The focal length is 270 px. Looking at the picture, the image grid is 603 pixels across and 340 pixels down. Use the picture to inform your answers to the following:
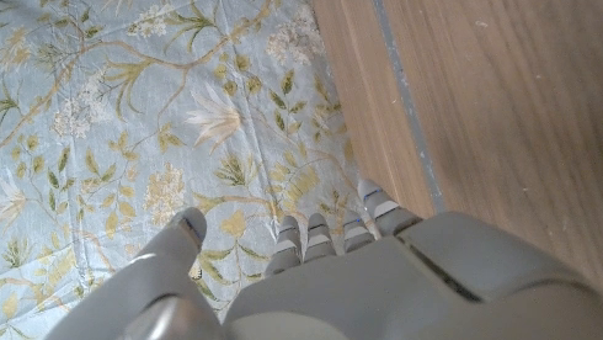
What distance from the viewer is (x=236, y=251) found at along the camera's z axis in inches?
17.09

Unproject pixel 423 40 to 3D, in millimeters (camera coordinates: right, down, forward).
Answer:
(89, -87, 217)

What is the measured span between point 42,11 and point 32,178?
0.357 meters

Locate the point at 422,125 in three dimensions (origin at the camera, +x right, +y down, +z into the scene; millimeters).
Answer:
(102, -34, 247)

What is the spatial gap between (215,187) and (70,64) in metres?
0.398

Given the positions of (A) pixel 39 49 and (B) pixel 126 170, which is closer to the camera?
(B) pixel 126 170

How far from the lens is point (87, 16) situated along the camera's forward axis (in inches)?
22.39

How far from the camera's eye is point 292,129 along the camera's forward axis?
500 mm

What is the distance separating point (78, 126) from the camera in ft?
1.609

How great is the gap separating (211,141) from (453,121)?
1.258ft

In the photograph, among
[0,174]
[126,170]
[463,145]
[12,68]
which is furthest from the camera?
[12,68]

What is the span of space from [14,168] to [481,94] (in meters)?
0.745

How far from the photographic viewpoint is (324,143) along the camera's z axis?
505 millimetres

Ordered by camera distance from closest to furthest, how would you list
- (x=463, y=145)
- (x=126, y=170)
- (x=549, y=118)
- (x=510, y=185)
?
(x=549, y=118)
(x=510, y=185)
(x=463, y=145)
(x=126, y=170)

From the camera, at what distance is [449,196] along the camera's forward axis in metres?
0.228

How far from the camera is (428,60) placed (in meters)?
0.216

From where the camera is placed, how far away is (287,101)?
1.679 ft

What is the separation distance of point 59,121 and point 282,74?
1.433 ft

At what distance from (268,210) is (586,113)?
15.29 inches

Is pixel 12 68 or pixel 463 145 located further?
pixel 12 68

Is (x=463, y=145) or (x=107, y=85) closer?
(x=463, y=145)

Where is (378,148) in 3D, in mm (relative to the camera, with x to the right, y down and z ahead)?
(100, -25, 376)

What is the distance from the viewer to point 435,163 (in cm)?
24.0
